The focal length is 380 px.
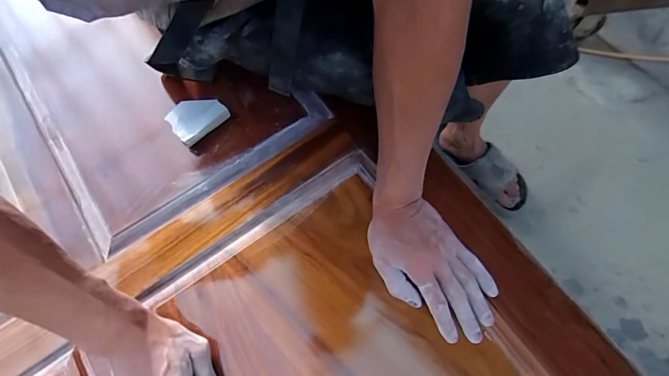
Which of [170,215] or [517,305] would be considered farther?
[170,215]

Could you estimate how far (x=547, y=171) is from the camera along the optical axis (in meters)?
0.892

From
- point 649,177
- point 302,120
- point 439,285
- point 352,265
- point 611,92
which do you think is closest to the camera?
point 439,285

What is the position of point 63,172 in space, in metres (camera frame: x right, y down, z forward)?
(-0.356, -0.021, 0.504)

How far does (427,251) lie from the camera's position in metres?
0.417

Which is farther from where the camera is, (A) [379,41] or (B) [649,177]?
(B) [649,177]

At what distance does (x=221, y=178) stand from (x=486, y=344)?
369 mm

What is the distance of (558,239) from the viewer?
837 millimetres

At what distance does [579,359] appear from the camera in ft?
1.335

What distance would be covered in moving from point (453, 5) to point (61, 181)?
50.9 centimetres

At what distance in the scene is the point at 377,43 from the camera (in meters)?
0.339

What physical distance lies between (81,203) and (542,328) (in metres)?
0.570

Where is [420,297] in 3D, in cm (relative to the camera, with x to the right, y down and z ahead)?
(9.4, 12.0, 42.0)

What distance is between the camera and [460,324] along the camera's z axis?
0.418 m

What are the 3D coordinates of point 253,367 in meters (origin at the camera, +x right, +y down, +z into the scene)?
(-0.087, 0.194, 0.414)

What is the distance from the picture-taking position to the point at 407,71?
0.326 meters

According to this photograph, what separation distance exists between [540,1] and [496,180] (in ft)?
1.424

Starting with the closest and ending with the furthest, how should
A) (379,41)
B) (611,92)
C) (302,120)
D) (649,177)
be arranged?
(379,41) → (302,120) → (649,177) → (611,92)

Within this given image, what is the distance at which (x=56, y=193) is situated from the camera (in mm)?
492

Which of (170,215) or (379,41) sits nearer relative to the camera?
(379,41)

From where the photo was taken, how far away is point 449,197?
478 millimetres

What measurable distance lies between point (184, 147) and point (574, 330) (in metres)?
0.513

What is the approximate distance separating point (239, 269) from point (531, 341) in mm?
336
